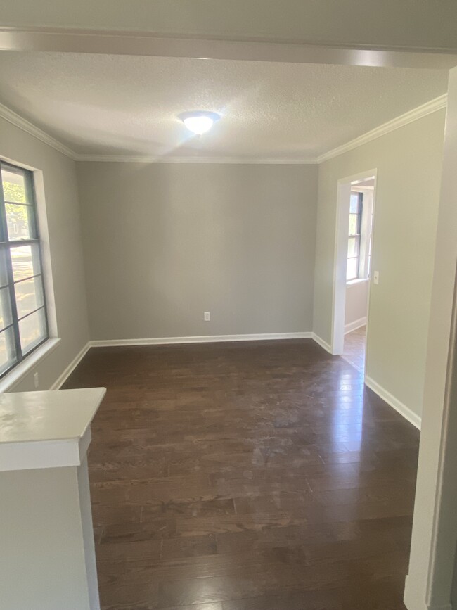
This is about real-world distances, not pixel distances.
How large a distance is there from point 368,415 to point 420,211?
5.72 feet

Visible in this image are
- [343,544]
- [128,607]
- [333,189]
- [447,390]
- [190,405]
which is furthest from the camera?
[333,189]

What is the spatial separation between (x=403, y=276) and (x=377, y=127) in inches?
54.2

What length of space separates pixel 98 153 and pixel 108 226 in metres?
0.89

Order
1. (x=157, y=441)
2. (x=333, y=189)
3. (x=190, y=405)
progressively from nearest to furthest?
(x=157, y=441) < (x=190, y=405) < (x=333, y=189)

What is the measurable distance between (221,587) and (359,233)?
5402 millimetres

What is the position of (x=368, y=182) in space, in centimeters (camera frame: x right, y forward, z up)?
(205, 546, 178)

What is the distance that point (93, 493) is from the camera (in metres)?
2.29

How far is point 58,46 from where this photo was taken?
44.7 inches

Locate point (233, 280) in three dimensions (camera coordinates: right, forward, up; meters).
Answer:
(0.06, 5.16, 0.34)

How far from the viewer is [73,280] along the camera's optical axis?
4445mm

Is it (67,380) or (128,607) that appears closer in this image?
(128,607)

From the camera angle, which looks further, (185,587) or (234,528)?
(234,528)

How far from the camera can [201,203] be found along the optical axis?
16.2 ft

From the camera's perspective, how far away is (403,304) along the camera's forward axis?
3.21m

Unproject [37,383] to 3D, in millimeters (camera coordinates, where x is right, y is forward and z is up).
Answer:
(-1655, 3246, -683)

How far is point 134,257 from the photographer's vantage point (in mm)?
4965

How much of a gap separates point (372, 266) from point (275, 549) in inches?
106

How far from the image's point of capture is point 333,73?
213 centimetres

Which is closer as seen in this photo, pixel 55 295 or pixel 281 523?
pixel 281 523

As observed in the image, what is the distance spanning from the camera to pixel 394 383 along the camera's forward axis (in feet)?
11.1

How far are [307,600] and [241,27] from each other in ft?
7.21

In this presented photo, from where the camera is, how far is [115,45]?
3.67 ft
